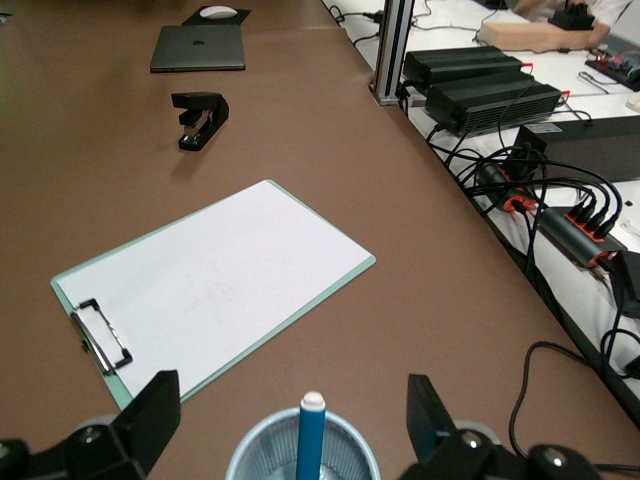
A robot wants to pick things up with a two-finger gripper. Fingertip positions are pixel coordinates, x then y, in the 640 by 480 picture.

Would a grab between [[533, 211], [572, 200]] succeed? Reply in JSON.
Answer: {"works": true}

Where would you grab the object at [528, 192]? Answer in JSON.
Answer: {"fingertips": [[515, 171], [567, 206]]}

